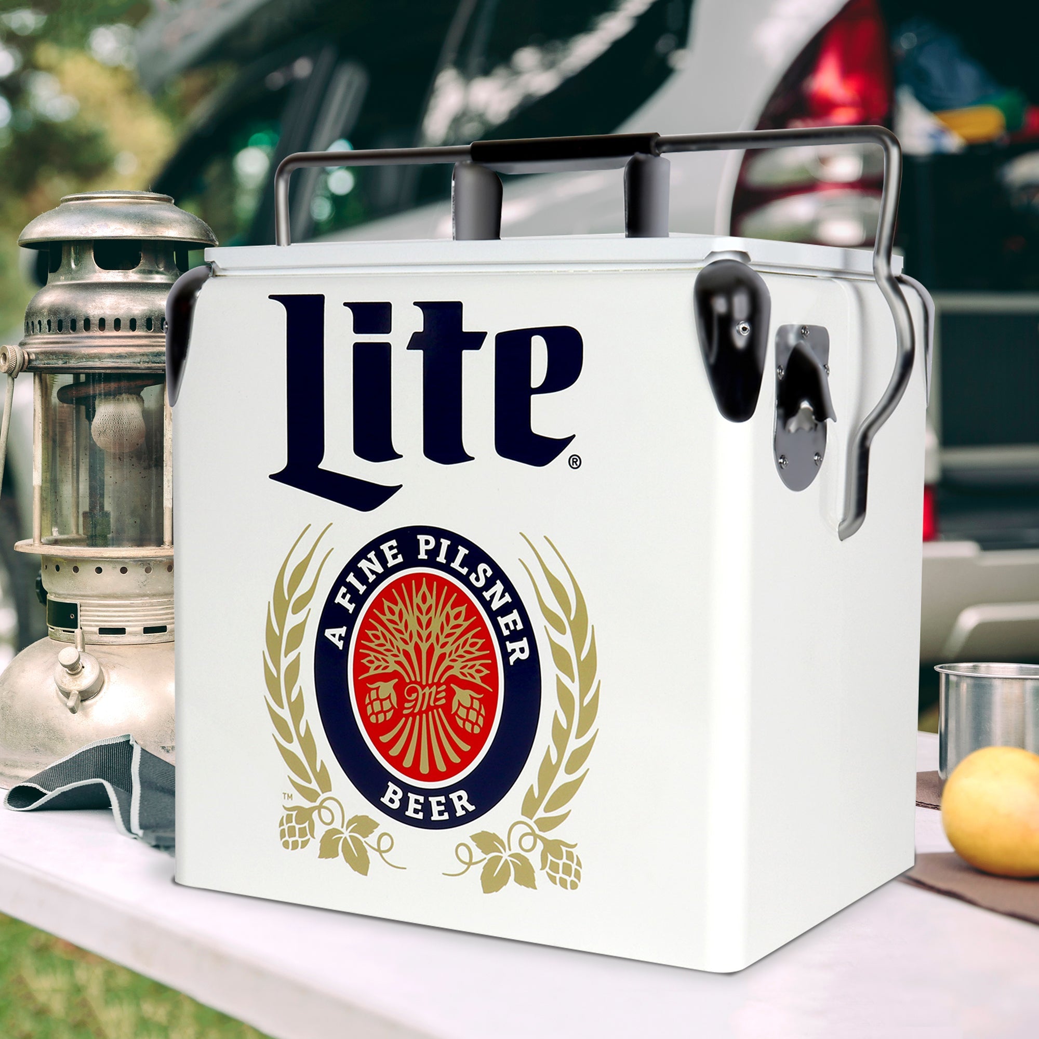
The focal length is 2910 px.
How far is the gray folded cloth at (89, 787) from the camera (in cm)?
166.6
